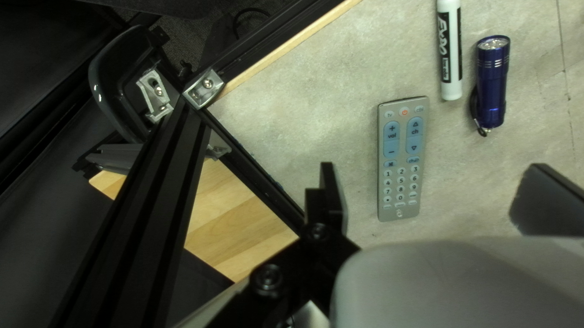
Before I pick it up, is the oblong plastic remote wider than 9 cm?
nope
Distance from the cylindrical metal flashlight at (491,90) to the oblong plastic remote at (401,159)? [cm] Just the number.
10.1
